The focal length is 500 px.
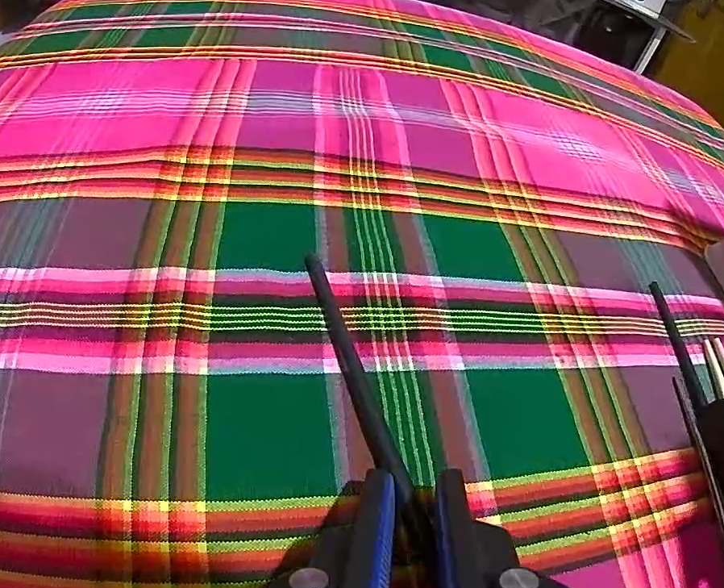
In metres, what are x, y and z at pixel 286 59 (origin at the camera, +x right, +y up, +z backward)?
(-0.048, 0.143, -0.276)

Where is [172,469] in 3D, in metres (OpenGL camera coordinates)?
(-0.050, -0.043, -0.116)

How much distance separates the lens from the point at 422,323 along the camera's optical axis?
0.534ft

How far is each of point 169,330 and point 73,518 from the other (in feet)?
0.20

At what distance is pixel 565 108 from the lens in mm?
321

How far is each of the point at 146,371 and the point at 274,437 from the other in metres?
0.04

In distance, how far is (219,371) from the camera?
0.14 metres

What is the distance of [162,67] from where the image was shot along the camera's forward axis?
250 mm

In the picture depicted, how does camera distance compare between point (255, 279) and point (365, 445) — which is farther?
point (255, 279)

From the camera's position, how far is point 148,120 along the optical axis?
0.21 m

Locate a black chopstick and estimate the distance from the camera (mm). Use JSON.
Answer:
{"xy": [343, 348], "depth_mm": 150}

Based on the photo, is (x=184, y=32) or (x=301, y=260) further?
(x=184, y=32)

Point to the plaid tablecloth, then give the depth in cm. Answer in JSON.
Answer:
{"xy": [182, 195], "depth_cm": 18.1}

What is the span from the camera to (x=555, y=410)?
0.15m

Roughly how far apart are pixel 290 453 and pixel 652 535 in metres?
0.12

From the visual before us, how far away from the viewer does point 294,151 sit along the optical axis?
211mm

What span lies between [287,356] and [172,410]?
1.48 inches

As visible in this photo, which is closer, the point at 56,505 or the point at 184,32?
the point at 56,505

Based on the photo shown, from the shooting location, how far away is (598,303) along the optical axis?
19.0 cm
